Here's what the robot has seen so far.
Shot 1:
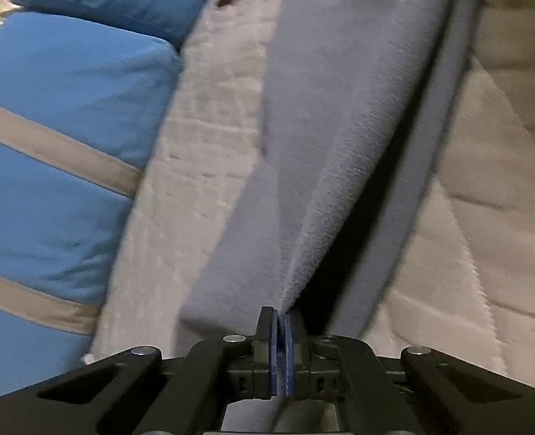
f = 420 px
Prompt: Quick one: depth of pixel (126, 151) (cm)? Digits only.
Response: 51.6

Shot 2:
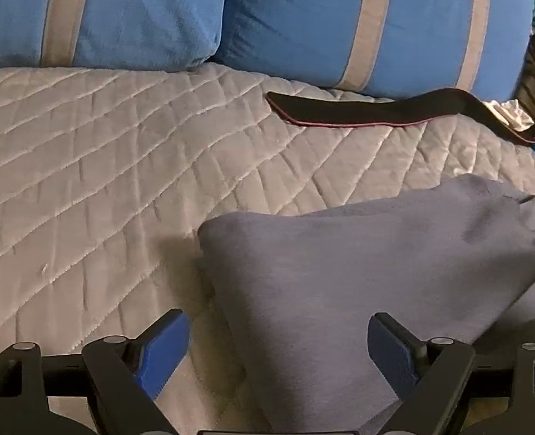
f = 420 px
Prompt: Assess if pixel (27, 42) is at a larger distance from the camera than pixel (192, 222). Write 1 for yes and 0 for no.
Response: 1

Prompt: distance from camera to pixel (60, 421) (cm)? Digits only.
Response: 6.1

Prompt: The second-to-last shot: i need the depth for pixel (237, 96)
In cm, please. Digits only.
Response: 36.6

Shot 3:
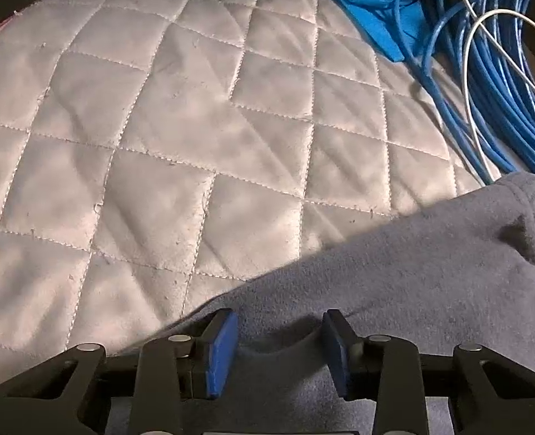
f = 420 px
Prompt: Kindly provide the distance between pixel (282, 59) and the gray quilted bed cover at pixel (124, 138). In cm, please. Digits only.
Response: 10.6

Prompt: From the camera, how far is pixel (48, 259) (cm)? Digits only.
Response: 14.8

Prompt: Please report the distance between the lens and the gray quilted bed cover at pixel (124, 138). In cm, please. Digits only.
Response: 17.1

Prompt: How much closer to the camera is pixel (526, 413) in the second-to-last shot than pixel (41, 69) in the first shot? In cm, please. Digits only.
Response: 41.2

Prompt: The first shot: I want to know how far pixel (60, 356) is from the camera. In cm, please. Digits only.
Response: 48.9

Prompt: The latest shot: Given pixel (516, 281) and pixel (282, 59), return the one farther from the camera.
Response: pixel (282, 59)

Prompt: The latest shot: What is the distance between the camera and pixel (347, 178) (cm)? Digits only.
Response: 19.9

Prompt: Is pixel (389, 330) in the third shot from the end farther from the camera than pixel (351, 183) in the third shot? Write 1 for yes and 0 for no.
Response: 0

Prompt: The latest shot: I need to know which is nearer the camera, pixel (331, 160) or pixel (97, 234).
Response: pixel (97, 234)

